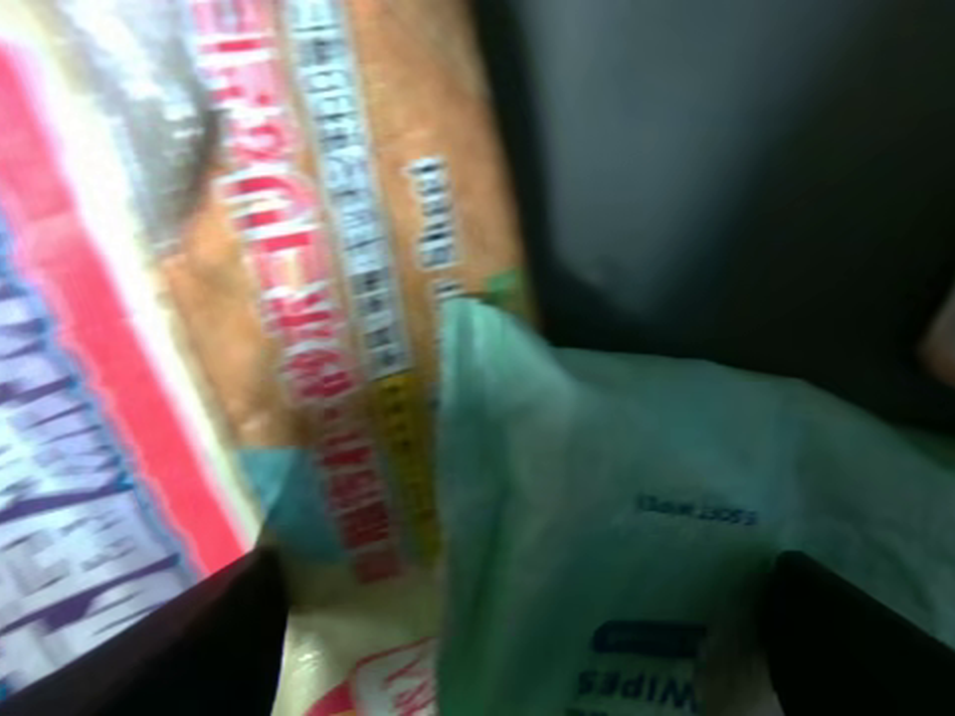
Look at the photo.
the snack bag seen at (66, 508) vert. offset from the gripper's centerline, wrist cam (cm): up 2.1
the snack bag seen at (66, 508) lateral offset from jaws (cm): left 5.4
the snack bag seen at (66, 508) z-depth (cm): 7.8
